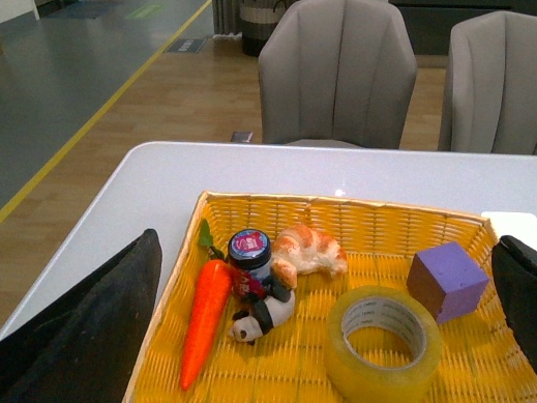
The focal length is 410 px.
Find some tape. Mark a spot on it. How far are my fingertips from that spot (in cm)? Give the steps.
Where the fingertips would meet: at (321, 246), depth ≈ 10.2 cm
Tape: at (381, 307), depth ≈ 42.7 cm
Ahead = object depth − fingertip depth = 42.7 − 10.2 = 32.5 cm
Right of the fingertips ≈ 9.1 cm
Down from the fingertips ≈ 13.2 cm
Distance = √(ahead² + right² + down²) = √(32.5² + 9.1² + 13.2²) = 36.2 cm
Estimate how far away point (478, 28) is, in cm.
95.9
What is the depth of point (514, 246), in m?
0.092
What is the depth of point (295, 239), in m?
0.486
